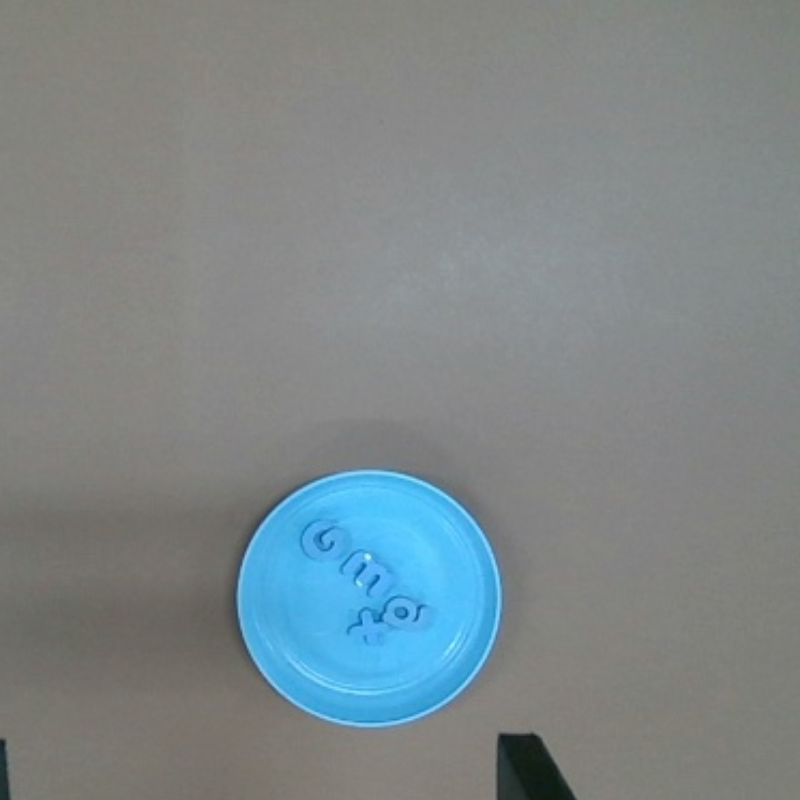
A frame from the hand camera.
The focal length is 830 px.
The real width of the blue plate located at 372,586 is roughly 0.197 m.
